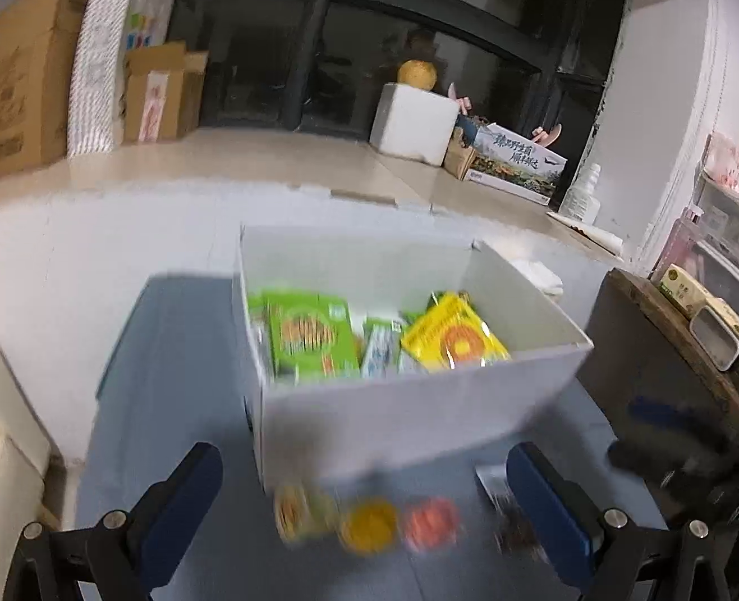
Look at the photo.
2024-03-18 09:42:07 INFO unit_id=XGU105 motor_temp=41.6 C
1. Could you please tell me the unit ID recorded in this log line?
The unit ID is XGU105.
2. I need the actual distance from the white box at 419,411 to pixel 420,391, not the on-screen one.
about 23 mm
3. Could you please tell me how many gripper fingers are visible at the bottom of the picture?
There are two gripper fingers visible.
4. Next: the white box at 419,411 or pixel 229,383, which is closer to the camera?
the white box at 419,411
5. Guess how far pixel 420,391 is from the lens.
about 193 mm
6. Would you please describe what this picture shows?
A robot gripper faces a white box holding colourful packets on a grey-blue surface, with a few small items in front of it and a cluttered window ledge behind.
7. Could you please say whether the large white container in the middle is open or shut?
It is open at the top.
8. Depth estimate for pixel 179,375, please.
about 281 mm
